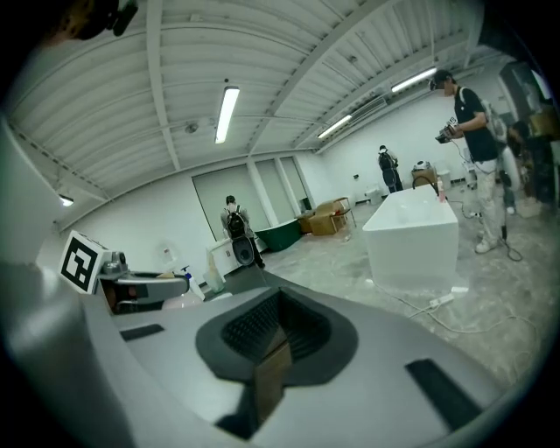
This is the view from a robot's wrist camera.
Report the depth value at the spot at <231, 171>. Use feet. 10.9
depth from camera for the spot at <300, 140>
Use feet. 12.1
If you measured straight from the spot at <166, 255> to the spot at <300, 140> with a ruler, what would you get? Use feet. 15.1
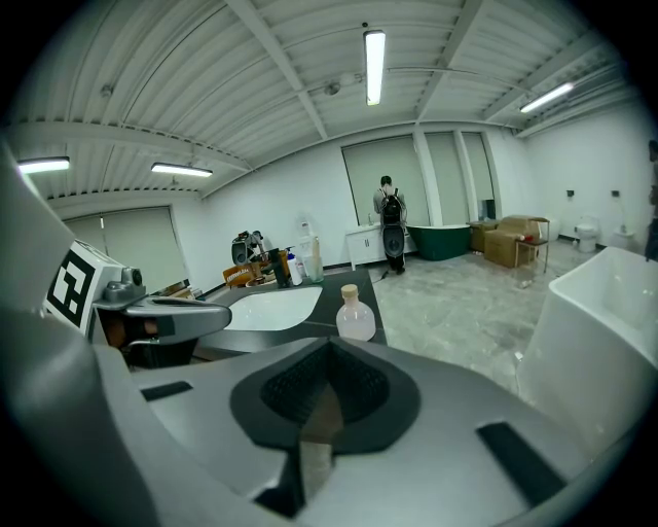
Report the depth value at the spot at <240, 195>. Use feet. 10.8
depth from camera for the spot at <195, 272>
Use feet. 10.7
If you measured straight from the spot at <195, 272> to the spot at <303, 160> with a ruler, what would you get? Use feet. 12.4
